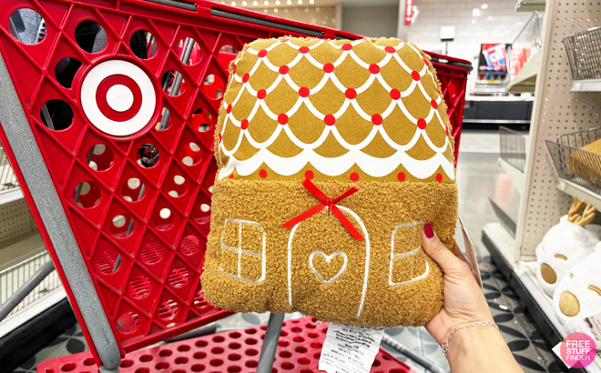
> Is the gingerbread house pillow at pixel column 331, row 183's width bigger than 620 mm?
No.
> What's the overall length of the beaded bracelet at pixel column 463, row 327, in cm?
Approximately 6.5 cm.
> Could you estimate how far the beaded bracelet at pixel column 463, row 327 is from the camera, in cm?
Approximately 56.0 cm.
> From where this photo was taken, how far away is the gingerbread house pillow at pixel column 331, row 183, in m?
Approximately 0.489 m.
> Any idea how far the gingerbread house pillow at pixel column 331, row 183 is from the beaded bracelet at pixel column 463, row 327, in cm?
Approximately 23.3 cm.
